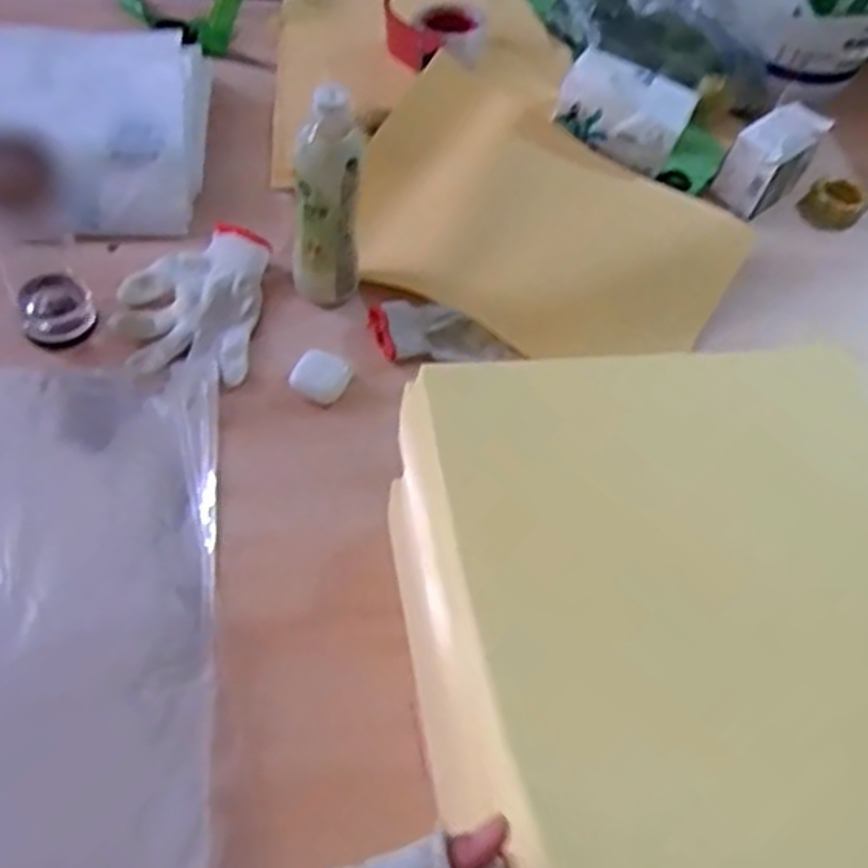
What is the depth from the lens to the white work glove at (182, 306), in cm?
85.4
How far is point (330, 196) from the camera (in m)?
0.781
